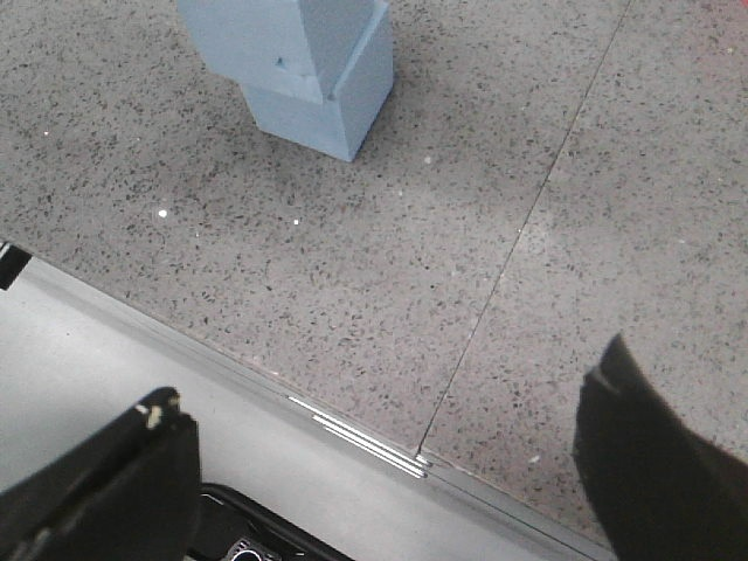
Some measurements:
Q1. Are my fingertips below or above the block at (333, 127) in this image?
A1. below

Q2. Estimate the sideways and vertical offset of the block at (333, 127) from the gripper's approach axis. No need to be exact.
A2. left: 2 centimetres, then up: 3 centimetres

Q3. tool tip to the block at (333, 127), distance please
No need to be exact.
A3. 20 centimetres

